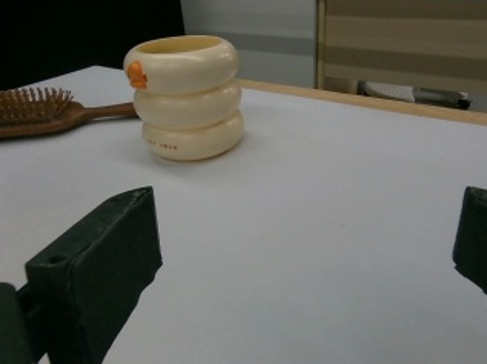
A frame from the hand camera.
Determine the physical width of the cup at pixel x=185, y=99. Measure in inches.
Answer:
around 3.9 inches
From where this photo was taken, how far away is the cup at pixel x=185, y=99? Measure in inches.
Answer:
around 11.3 inches
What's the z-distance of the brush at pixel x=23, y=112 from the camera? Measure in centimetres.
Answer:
around 38.3 centimetres
